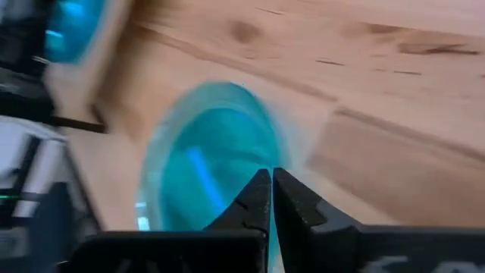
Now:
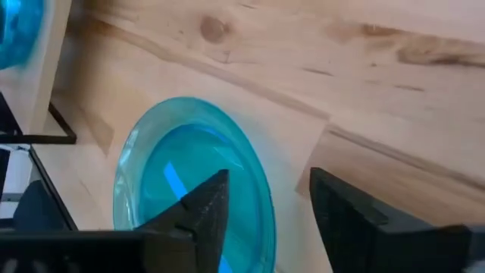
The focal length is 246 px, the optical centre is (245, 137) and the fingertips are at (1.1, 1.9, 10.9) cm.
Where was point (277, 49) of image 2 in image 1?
[298, 46]
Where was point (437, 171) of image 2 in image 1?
[432, 141]
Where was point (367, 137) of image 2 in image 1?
[371, 115]
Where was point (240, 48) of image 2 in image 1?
[266, 46]
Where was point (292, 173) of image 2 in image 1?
[305, 148]
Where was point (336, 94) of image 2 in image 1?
[346, 80]
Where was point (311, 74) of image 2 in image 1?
[325, 65]
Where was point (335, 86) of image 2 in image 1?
[345, 74]
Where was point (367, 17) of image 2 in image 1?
[374, 18]
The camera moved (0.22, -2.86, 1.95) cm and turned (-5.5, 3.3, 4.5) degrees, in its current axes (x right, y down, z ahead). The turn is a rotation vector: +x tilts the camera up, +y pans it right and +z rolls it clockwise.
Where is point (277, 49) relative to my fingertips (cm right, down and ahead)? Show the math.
Match in image 1: (298, 46)
Lens distortion: small
Corrected for the turn = (298, 46) rotated by (5.5, -3.3, -4.5) degrees = (277, 16)
Shift in y = 16 - 49 = -33 px
Pixels from centre = 16 - 137 = -121 px
Depth = (focal length · move down - pixels from centre · move ahead) / shift = (246 · (-2.86) - (-121) · 1.95) / (-33) = (-703.56 - (-235.95)) / (-33) = -467.61 / (-33) = 14.2 cm
Right of the camera = (x - centre x) · depth / focal length = (277 - 245) · 14.2 / 246 = 1.8 cm
Down from the camera = (y - centre y) · depth / focal length = (49 - 137) · 14.2 / 246 = -5.1 cm
Offset = (right, down, depth) - fingertips = (1.8, -5.1, 14.2) - (1.1, 1.9, 10.9) = (0.7, -7.0, 3.3) cm
Between the fingers? no
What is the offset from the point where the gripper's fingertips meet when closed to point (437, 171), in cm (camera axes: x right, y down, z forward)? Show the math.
Match in image 1: (432, 141)
Lens distortion: small
Corrected for the turn = (432, 141) rotated by (5.5, -3.3, -4.5) degrees = (410, 104)
Shift in y = 104 - 171 = -67 px
Pixels from centre = 104 - 137 = -33 px
Depth = (focal length · move down - pixels from centre · move ahead) / shift = (246 · (-2.86) - (-33) · 1.95) / (-67) = (-703.56 - (-64.35)) / (-67) = -639.21 / (-67) = 9.5 cm
Right of the camera = (x - centre x) · depth / focal length = (437 - 245) · 9.5 / 246 = 7.4 cm
Down from the camera = (y - centre y) · depth / focal length = (171 - 137) · 9.5 / 246 = 1.3 cm
Offset = (right, down, depth) - fingertips = (7.4, 1.3, 9.5) - (1.1, 1.9, 10.9) = (6.3, -0.6, -1.4) cm
Between the fingers? no
